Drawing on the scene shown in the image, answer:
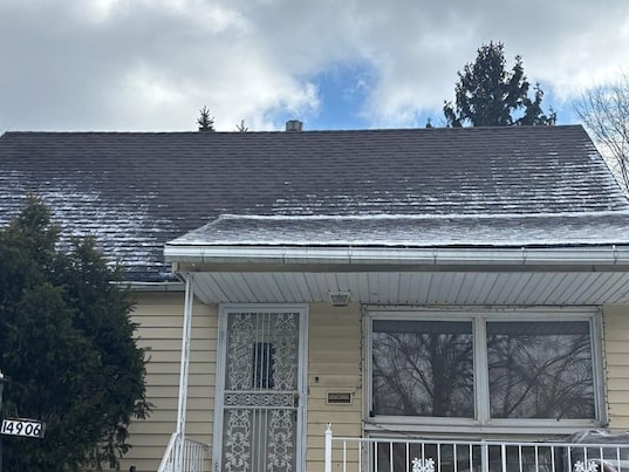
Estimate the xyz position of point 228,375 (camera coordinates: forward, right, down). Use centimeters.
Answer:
(732, -81, 132)

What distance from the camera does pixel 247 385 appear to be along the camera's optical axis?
727 cm

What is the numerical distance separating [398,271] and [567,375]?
88.4 inches

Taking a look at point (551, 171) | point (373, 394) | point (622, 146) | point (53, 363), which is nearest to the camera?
point (53, 363)

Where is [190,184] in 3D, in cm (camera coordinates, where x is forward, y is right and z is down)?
(965, -156, -65)

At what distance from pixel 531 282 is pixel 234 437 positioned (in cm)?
301

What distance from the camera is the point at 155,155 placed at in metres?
10.6

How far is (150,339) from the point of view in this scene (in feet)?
24.7

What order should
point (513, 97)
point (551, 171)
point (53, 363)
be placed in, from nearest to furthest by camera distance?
point (53, 363) < point (551, 171) < point (513, 97)

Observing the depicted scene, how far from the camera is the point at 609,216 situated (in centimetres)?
699

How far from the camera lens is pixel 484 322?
7.24 meters

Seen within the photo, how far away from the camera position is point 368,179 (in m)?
9.55

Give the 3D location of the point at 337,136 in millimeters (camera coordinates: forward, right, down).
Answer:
(10973, 331, -1411)

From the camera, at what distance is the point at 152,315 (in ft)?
24.9

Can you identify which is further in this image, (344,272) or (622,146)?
(622,146)

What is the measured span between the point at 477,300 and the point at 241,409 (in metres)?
2.40

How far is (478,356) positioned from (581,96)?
17.4m

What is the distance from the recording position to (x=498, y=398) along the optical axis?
714cm

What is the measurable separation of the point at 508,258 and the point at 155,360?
361 centimetres

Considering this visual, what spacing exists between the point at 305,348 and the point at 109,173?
4.13m

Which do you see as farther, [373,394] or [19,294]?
[373,394]

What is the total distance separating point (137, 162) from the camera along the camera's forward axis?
10.3 metres

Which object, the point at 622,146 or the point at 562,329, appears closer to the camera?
the point at 562,329
